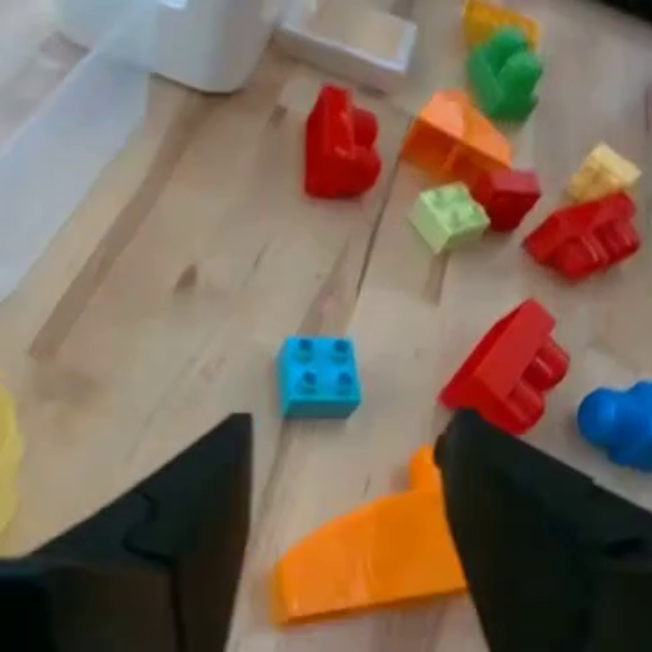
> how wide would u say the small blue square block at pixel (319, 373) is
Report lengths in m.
0.035
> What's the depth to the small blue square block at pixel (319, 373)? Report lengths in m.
0.258
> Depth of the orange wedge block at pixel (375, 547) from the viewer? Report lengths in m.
0.212
